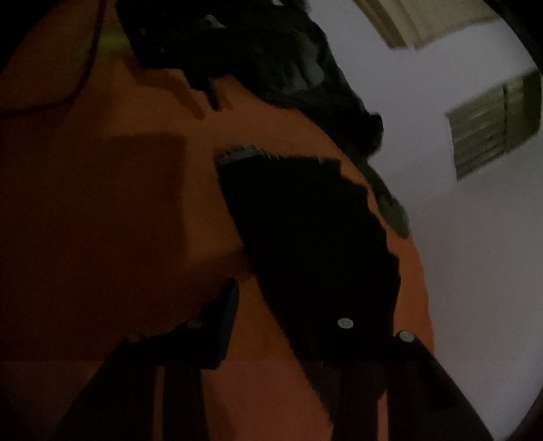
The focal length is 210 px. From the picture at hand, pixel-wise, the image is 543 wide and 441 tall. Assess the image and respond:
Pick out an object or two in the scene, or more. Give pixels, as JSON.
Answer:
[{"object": "black garment", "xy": [305, 237]}]

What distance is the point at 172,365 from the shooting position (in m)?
0.060

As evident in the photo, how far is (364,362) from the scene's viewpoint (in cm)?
6.0
